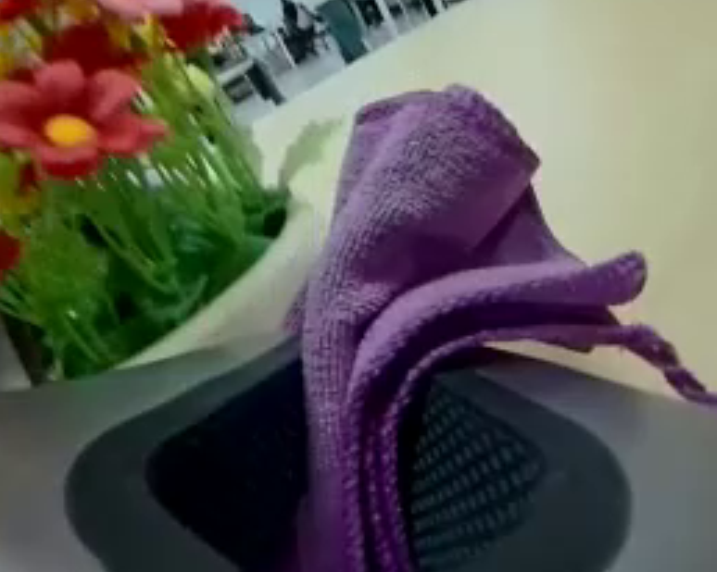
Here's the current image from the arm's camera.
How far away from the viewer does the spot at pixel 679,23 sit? 26.2 cm
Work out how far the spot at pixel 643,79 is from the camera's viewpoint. 24.2 cm
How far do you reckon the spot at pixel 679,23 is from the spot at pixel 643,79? 10.5 cm
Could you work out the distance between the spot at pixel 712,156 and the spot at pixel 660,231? 5.9 cm
